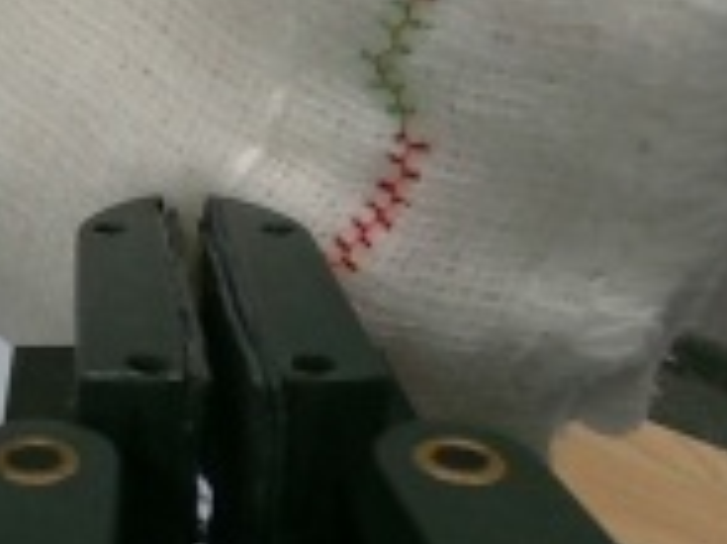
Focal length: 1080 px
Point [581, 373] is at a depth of 12 centimeters.
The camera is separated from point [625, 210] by 12 centimeters.
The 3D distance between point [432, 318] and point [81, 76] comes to 5 centimeters.
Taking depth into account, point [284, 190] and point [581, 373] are 4 centimeters apart.
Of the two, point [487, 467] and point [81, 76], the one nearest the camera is point [487, 467].
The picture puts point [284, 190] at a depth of 11 centimeters.
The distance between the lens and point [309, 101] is 11 centimeters.
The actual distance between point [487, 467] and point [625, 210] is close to 6 centimeters.
